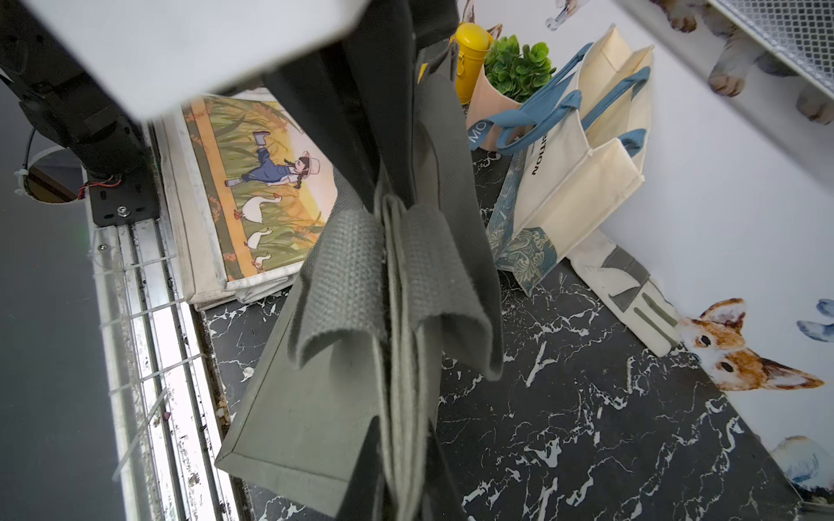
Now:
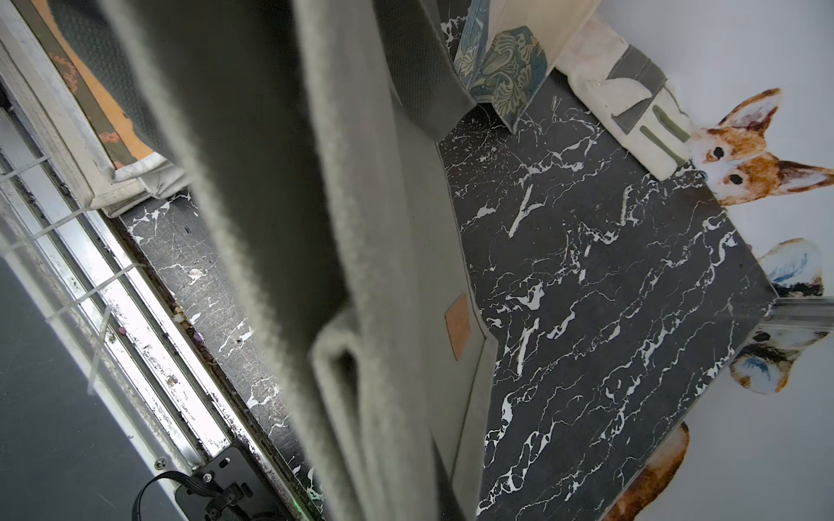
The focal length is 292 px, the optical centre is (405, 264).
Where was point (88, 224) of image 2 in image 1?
[176, 313]
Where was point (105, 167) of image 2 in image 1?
[222, 279]
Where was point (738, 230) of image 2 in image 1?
[742, 417]
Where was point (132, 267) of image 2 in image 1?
[198, 356]
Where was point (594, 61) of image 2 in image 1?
[589, 252]
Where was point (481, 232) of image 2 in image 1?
[502, 377]
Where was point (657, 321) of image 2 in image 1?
[679, 505]
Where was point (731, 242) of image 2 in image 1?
[738, 429]
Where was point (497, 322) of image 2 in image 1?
[515, 474]
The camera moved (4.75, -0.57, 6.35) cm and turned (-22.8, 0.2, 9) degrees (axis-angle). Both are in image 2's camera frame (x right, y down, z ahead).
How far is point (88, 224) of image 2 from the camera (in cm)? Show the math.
In image 1: (176, 313)
Lens distortion: small
Corrected for the turn = (176, 313) rotated by (22.8, -0.2, -9) degrees = (178, 231)
Shift in x = 178 - 88 = 90 px
Pixels from centre = 178 - 405 = -227 px
Depth = (focal length * move right - pixels from centre * move ahead) / shift = (292 * 4.75 - (-227) * 6.35) / 90 = (1387 - (-1441.45)) / 90 = 2828.45 / 90 = 31.4 cm
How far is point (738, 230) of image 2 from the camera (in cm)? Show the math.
In image 1: (742, 417)
Lens distortion: small, but non-square pixels can throw off triangulation
Estimated depth: about 48.1 cm
